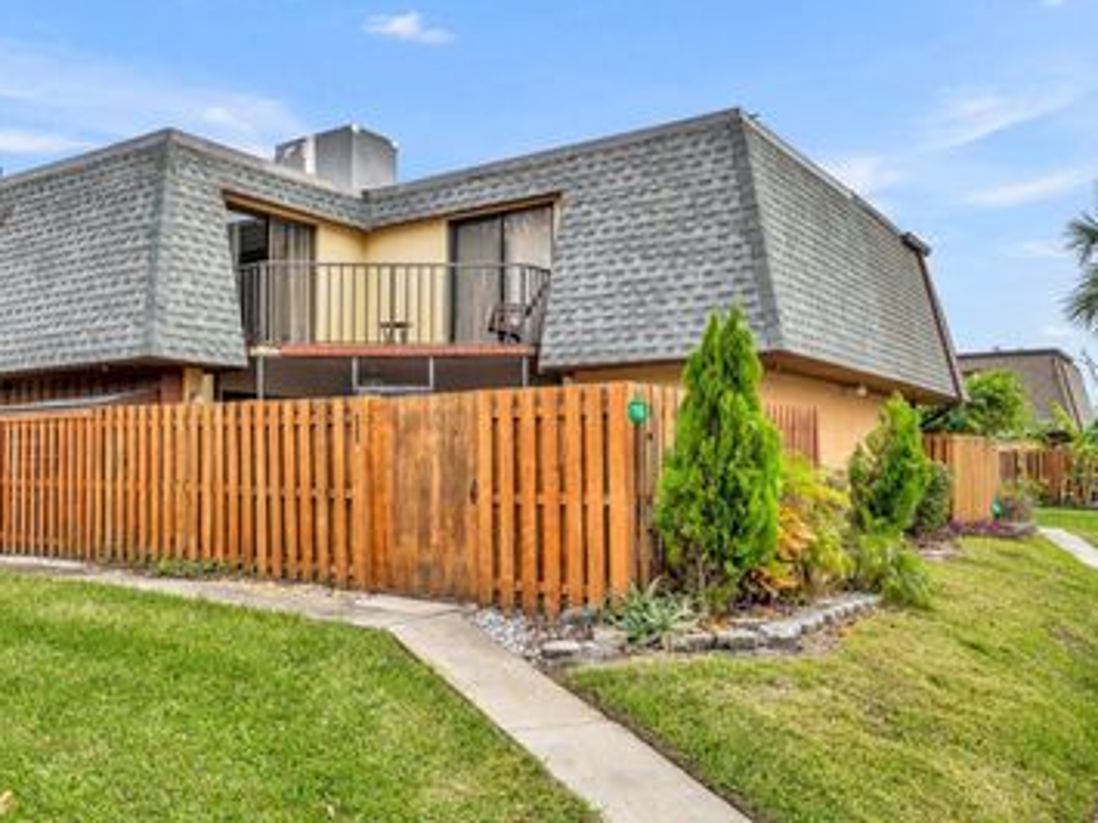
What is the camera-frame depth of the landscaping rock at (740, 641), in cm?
681.6
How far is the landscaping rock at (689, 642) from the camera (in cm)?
679.3
